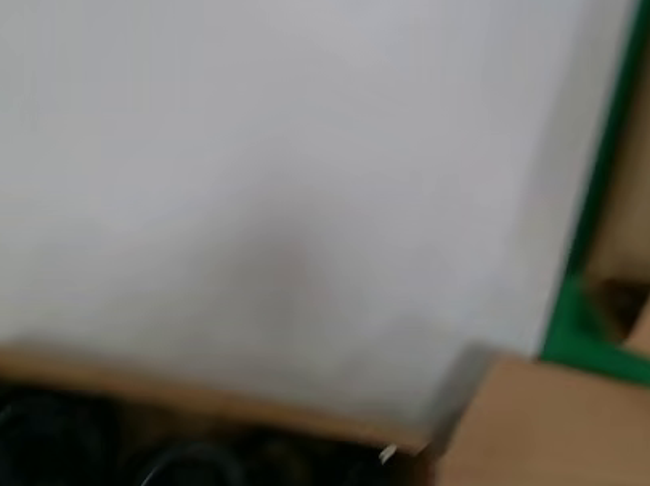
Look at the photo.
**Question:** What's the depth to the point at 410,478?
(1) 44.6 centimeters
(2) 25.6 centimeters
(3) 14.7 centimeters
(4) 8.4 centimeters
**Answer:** 2

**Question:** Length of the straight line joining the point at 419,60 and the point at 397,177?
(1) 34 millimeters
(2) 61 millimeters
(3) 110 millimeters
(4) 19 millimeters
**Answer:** 2

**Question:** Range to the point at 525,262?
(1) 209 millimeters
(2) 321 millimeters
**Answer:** 2

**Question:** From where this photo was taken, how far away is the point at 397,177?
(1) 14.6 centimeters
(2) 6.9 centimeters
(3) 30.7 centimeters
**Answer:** 3

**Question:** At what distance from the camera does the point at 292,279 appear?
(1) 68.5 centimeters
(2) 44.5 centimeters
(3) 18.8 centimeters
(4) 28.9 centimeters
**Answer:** 4

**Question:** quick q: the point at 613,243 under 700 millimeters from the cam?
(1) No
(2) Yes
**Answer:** 2

